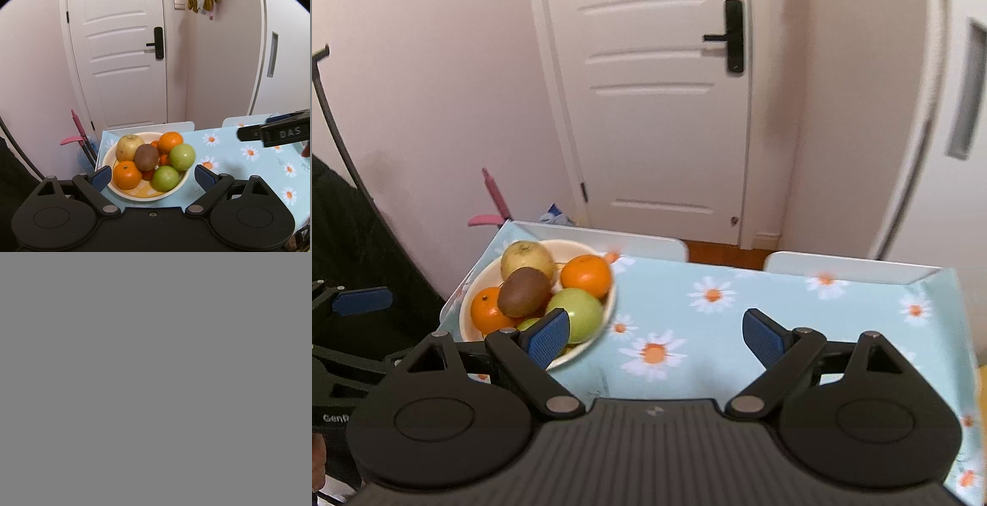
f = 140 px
In this image, is the yellow pear at (x=128, y=147) over 690 mm away from the camera?
1) Yes
2) No

2) No

In this image, is the cream bowl at (x=138, y=192) over 500 mm away from the camera?
1) No
2) Yes

1) No

In this image, is the white door at (x=124, y=73) over 600 mm away from the camera?
1) No
2) Yes

2) Yes

In this image, is the brown kiwi at (x=146, y=157) over 160 mm away from the camera?
1) Yes
2) No

1) Yes

In this image, is the point at (x=276, y=134) over 300 mm away from the camera?
1) Yes
2) No

2) No

